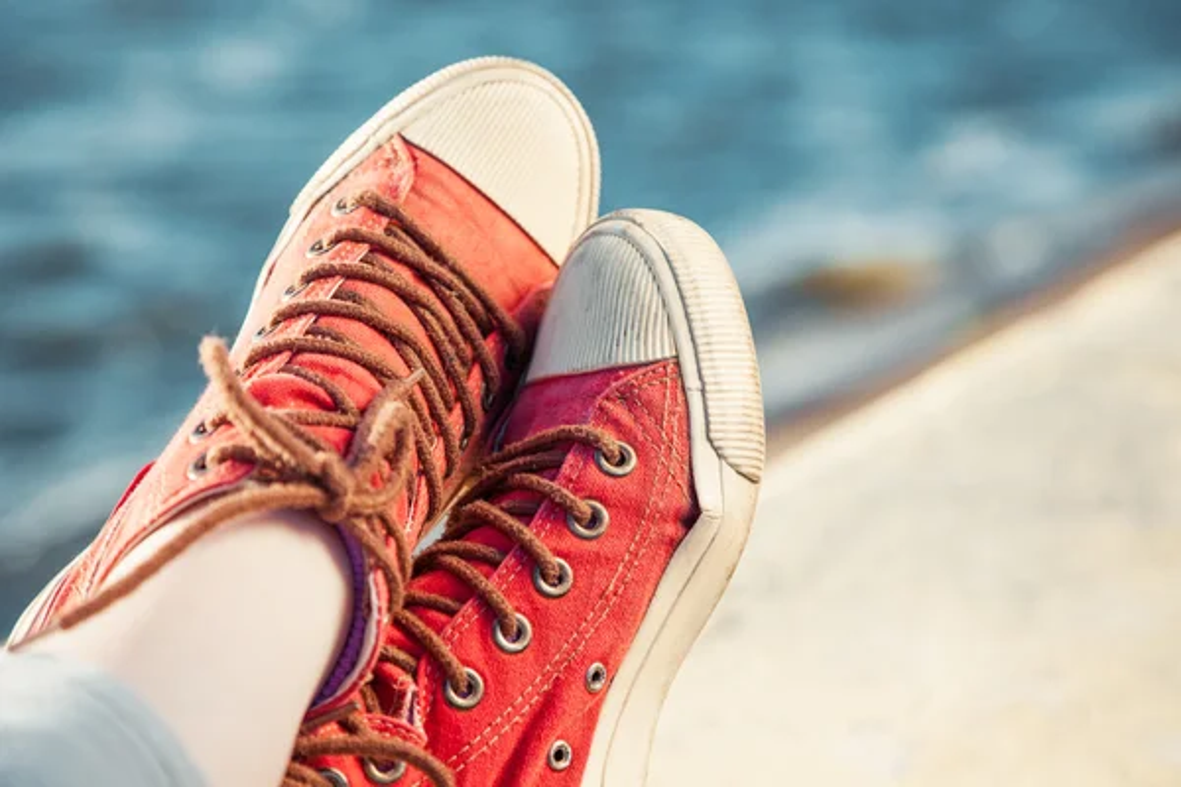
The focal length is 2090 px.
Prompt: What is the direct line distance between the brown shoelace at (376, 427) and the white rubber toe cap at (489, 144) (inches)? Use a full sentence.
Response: The actual distance between the brown shoelace at (376, 427) and the white rubber toe cap at (489, 144) is close to 7.7 in.

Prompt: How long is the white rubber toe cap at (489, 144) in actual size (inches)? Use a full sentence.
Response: Based on the photo, the length of the white rubber toe cap at (489, 144) is estimated at 3.6 in.

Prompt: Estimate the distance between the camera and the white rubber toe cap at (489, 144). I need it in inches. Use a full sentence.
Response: The white rubber toe cap at (489, 144) lies at roughly 30.9 in from the camera.

